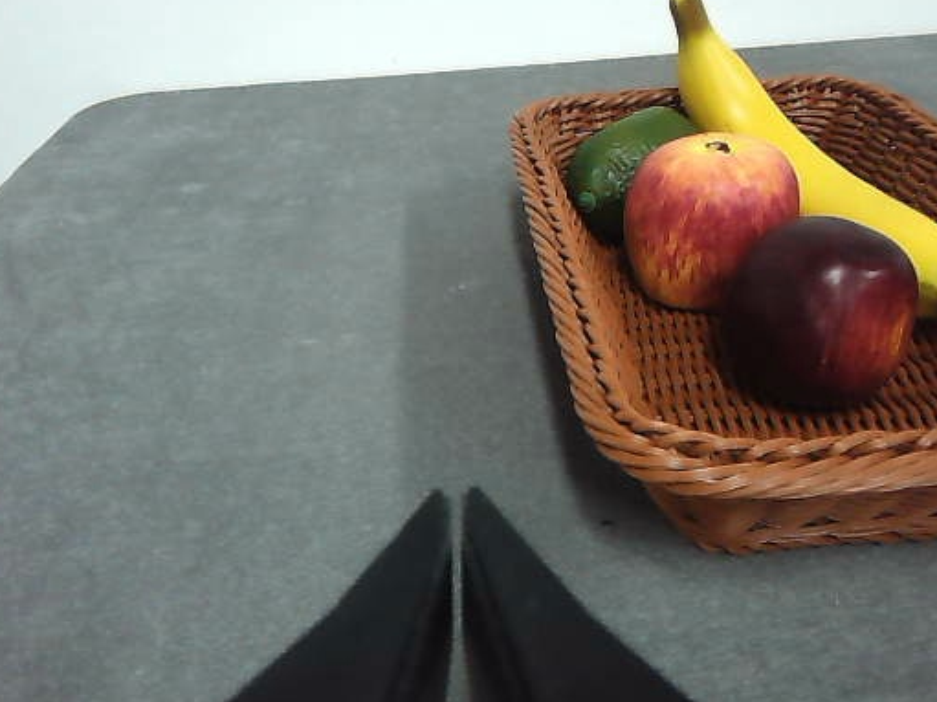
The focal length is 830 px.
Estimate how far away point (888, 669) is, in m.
0.22
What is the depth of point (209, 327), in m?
0.39
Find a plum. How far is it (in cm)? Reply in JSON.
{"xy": [824, 308], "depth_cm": 26.7}
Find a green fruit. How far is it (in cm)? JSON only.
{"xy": [618, 160], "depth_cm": 38.4}
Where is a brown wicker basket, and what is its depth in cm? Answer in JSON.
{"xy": [591, 371], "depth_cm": 24.3}
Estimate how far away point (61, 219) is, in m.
0.50
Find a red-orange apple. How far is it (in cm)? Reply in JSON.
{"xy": [710, 215], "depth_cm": 31.8}
